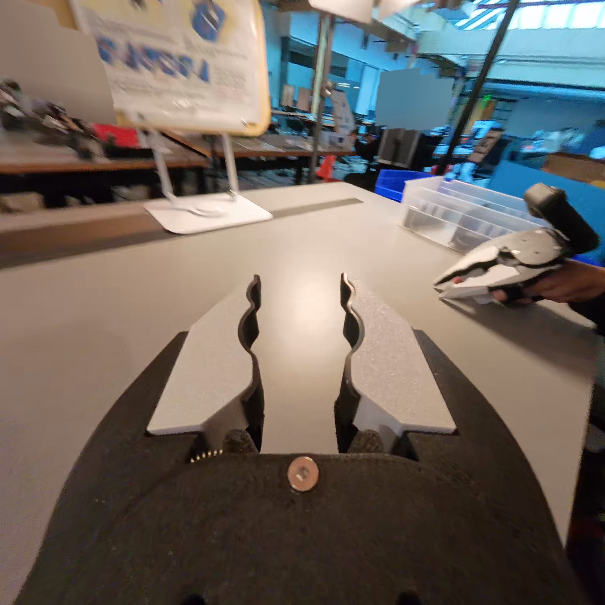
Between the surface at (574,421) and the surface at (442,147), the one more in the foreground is the surface at (574,421).
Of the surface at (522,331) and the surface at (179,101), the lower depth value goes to the surface at (522,331).
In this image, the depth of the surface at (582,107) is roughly 186.2 in.
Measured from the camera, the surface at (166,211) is 20.4 in away.
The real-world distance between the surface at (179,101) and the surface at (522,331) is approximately 26.8 in.
